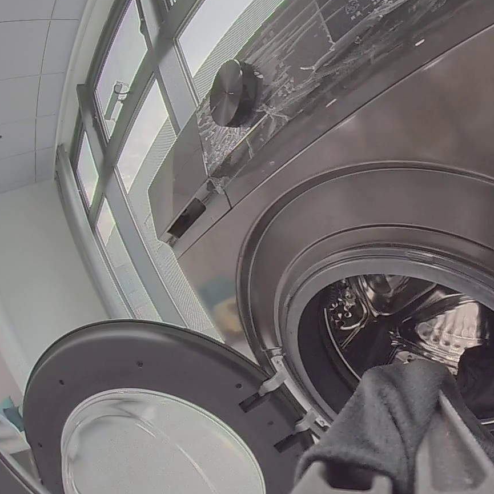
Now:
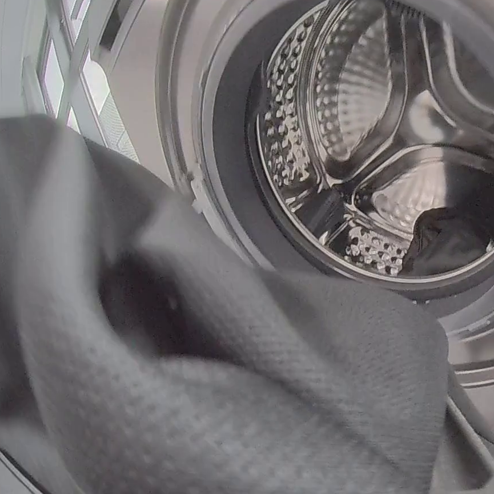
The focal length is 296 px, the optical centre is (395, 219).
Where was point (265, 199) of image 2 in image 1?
[335, 367]
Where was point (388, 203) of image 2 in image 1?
[431, 331]
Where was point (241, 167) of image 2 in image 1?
[314, 341]
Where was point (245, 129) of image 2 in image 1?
[317, 317]
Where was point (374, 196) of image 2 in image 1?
[418, 327]
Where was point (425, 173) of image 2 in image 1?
[462, 310]
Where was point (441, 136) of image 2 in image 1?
hidden
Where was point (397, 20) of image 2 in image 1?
hidden
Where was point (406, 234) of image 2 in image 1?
[451, 361]
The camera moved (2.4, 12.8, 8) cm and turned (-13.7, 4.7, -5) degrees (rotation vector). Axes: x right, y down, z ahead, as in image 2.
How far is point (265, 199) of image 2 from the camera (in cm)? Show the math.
Same point in image 1: (335, 367)
Lens distortion: too large to triangulate
Depth ≈ 33.8 cm
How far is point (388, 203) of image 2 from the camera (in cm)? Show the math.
Same point in image 1: (431, 331)
Lens distortion: too large to triangulate
Depth ≈ 56.8 cm
